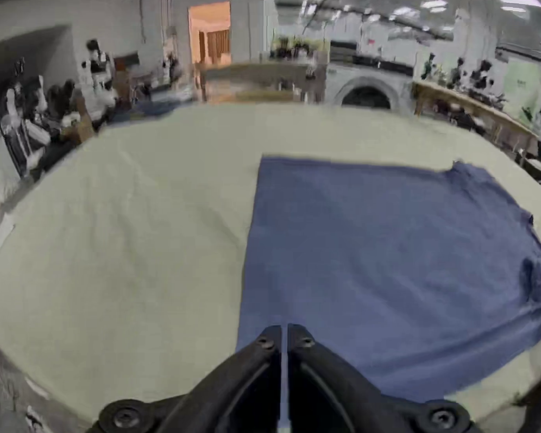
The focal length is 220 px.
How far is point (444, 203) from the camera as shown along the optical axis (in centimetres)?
35.2

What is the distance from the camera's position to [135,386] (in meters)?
0.146

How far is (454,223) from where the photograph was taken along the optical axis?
310mm

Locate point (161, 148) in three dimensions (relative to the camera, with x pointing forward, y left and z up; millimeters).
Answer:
(519, 281, 177)

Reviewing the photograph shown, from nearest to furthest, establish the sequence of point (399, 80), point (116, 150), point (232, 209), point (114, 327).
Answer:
point (114, 327) < point (232, 209) < point (116, 150) < point (399, 80)

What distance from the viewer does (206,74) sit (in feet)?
4.403

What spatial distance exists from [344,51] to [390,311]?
4.661 ft

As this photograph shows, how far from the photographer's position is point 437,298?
0.208 m

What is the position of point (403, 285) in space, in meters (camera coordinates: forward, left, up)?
(0.228, -0.159, -0.082)

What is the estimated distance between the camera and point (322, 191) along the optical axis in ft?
1.216

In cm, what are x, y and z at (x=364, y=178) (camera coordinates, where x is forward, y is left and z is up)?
(40.5, -18.2, 7.5)

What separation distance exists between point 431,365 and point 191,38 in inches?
279.17

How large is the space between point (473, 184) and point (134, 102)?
15.831 ft

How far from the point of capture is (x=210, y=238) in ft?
0.948

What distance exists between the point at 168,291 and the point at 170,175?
26.1 centimetres

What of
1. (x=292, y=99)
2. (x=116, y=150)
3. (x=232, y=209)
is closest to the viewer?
(x=232, y=209)

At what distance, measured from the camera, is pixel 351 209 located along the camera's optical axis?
336 mm

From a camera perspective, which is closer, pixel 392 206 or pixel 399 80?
pixel 392 206

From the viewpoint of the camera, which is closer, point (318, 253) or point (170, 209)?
point (318, 253)

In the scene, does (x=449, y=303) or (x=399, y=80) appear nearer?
(x=449, y=303)

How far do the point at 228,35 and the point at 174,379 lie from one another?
6827 millimetres

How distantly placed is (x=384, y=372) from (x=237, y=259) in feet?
0.669

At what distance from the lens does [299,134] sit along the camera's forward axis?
578 millimetres
